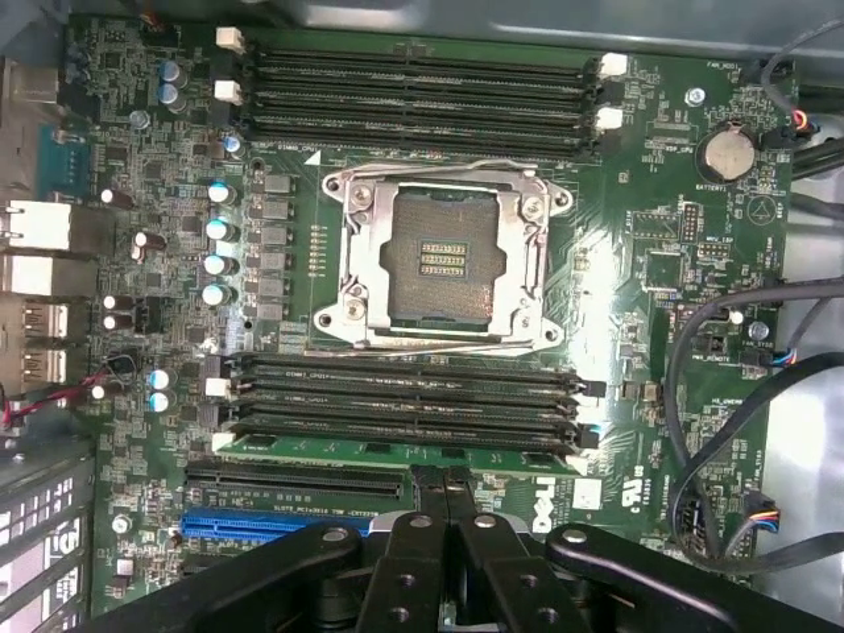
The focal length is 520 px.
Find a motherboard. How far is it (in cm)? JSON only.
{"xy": [402, 253], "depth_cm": 21.2}
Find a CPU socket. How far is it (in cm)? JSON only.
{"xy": [446, 240], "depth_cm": 21.3}
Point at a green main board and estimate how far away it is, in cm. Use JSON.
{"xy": [631, 267], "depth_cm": 21.6}
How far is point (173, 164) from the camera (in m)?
0.21
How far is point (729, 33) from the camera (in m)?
0.20
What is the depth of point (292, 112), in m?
0.21
